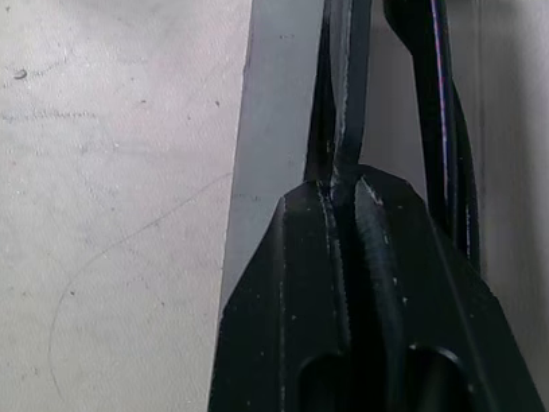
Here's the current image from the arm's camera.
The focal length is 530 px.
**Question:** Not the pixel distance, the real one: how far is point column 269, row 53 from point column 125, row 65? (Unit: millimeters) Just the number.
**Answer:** 61

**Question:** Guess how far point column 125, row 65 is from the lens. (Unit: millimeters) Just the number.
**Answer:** 162

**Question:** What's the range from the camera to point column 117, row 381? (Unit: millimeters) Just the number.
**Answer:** 140

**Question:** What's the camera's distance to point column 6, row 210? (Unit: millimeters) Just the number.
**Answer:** 157

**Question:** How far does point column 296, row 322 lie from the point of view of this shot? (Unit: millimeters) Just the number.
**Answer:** 62

